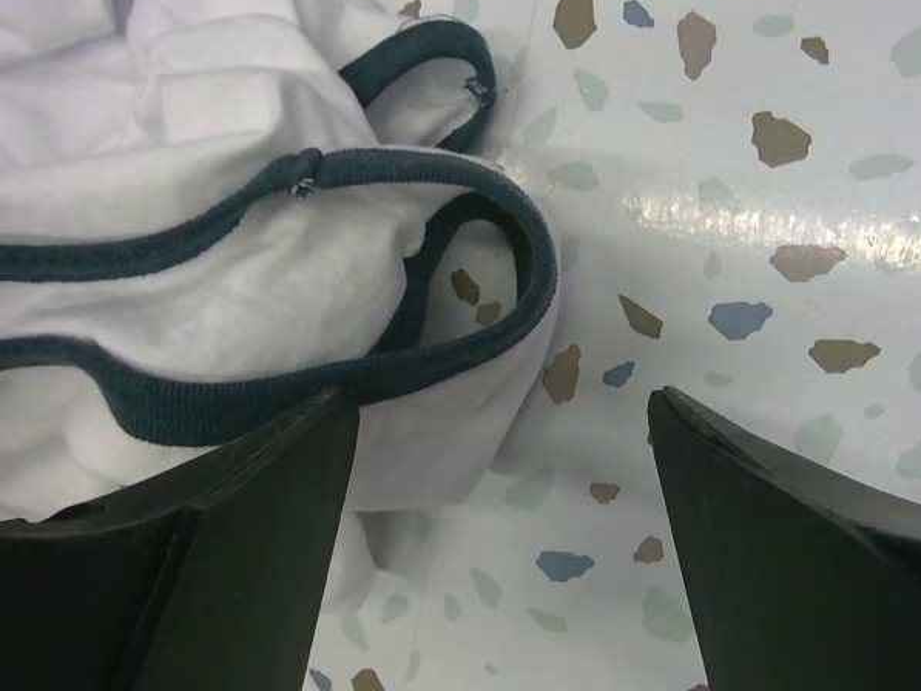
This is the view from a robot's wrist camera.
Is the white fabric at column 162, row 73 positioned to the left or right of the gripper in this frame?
left
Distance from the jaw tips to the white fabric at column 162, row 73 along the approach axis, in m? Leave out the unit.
0.086
